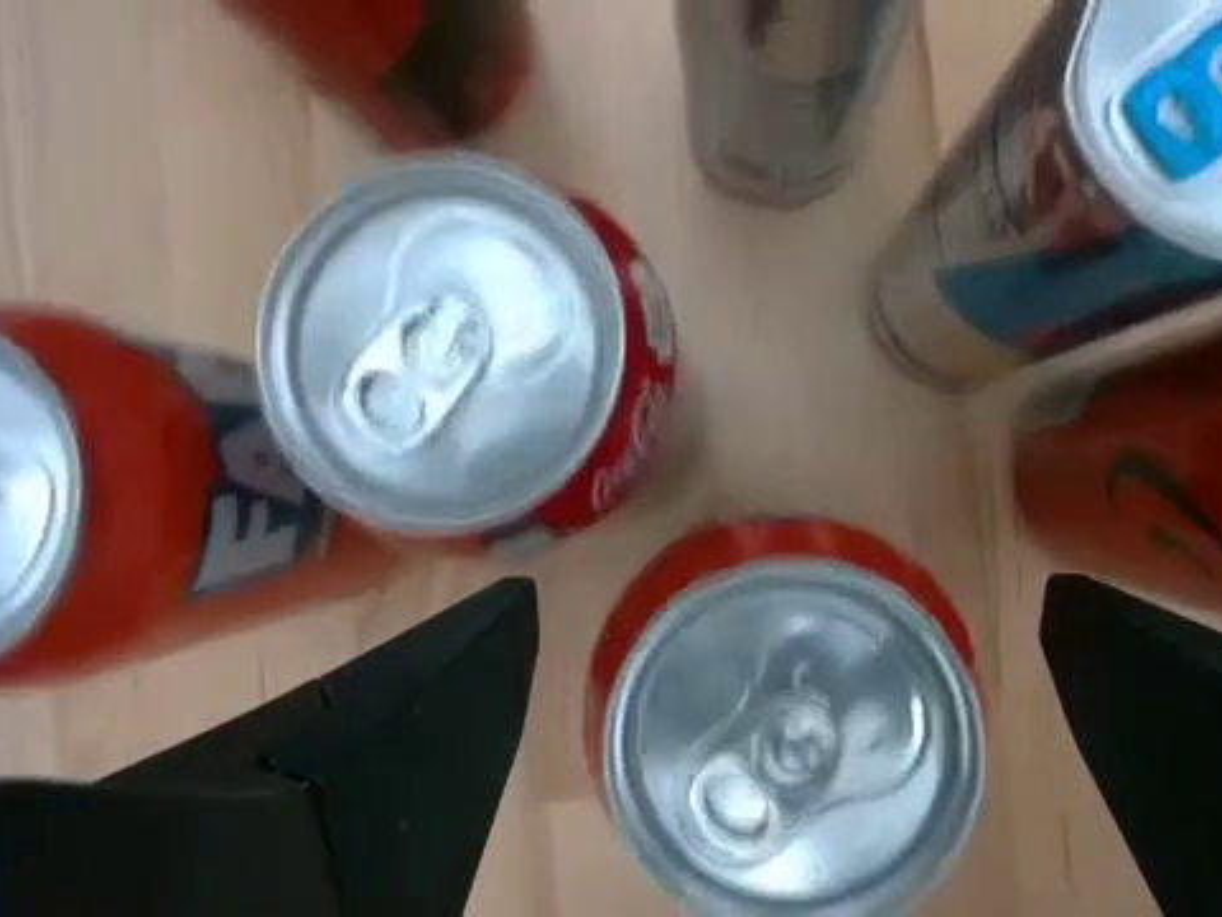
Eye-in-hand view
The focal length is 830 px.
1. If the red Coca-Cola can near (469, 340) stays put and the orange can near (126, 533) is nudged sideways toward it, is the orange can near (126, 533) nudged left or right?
right
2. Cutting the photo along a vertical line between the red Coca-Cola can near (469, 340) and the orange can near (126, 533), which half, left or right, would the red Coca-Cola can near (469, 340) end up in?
right
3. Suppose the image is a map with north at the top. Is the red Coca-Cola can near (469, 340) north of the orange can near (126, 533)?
yes
